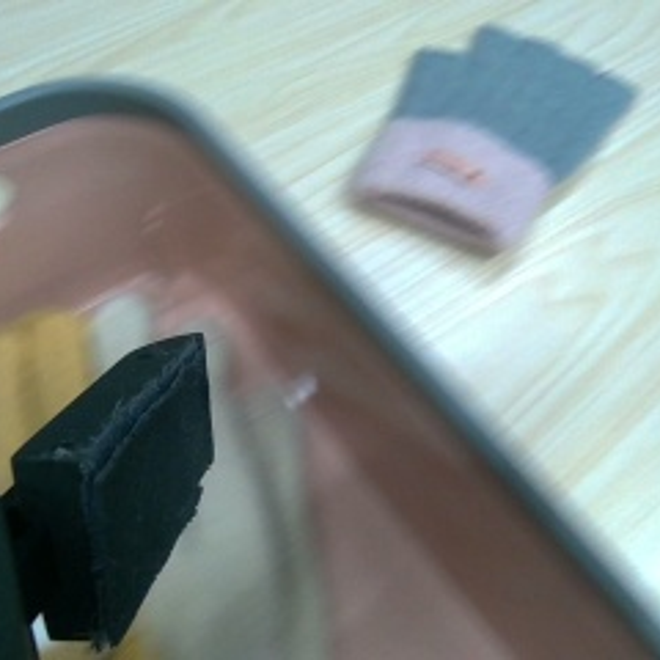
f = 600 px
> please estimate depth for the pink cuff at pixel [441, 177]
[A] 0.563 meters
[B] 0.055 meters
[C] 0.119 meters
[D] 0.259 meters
[D]
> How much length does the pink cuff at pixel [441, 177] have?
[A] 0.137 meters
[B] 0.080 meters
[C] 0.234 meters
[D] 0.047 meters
[B]
